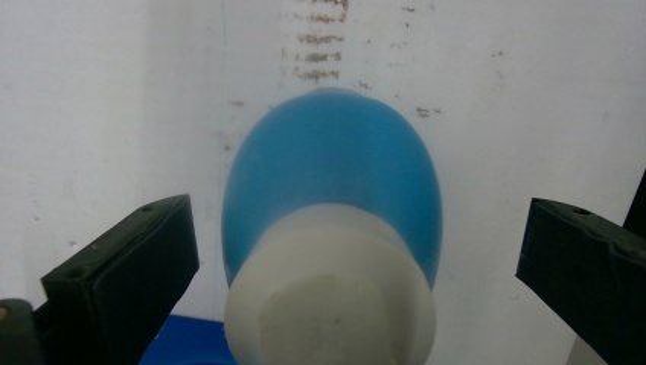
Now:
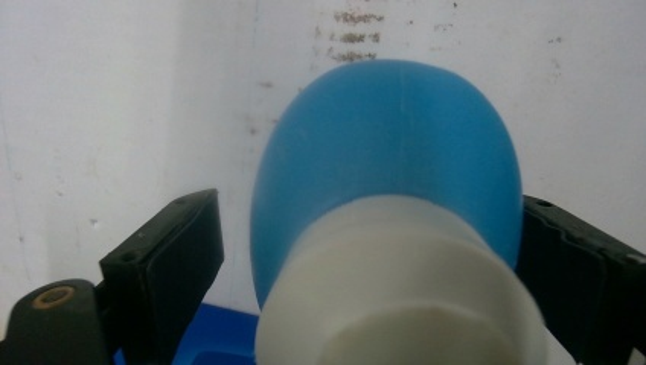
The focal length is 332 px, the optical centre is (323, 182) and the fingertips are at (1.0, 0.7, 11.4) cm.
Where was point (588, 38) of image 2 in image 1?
[525, 52]
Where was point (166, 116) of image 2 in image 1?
[141, 136]
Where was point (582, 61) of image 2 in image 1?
[522, 72]
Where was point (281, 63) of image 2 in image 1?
[250, 82]
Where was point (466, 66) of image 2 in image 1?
[422, 79]
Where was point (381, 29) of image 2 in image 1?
[342, 49]
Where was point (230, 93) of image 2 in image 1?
[203, 112]
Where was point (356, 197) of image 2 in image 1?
[302, 205]
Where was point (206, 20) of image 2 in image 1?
[176, 45]
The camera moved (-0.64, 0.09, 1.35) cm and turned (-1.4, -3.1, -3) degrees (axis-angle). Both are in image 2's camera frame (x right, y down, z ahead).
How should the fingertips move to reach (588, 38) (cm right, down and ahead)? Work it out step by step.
Same point in image 1: (525, 52)
Lens distortion: small
Without the rotation = (525, 52) rotated by (1.4, 3.1, 3) degrees = (560, 49)
Parallax in x = 560 - 588 = -28 px
Pixels from centre = 560 - 323 = 237 px
Depth = (focal length · move right - pixels from centre · move ahead) / parallax = (332 · (-0.64) - 237 · 1.35) / (-28) = (-212.48 - 319.95) / (-28) = -532.43 / (-28) = 19.0 cm
Right of the camera ≈ 15.4 cm
Down from the camera ≈ -8.4 cm
Offset = (right, down, depth) - fingertips = (15.4, -8.4, 19.0) - (1.0, 0.7, 11.4) = (14.4, -9.1, 7.6) cm
Would closing now pinch that exact spot? no
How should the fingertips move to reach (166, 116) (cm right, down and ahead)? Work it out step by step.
Same point in image 1: (141, 136)
Lens distortion: small
Without the rotation = (141, 136) rotated by (1.4, 3.1, 3) degrees = (166, 120)
Parallax in y = 120 - 116 = 4 px, too small to triangulate
Depth ≈ 22.6 cm
Right of the camera = (x - centre x) · depth / focal length = (166 - 323) · 22.6 / 332 = -10.7 cm
Down from the camera = (y - centre y) · depth / focal length = (116 - 182) · 22.6 / 332 = -4.5 cm
Offset = (right, down, depth) - fingertips = (-10.7, -4.5, 22.6) - (1.0, 0.7, 11.4) = (-11.7, -5.2, 11.2) cm
Would closing now pinch that exact spot? no
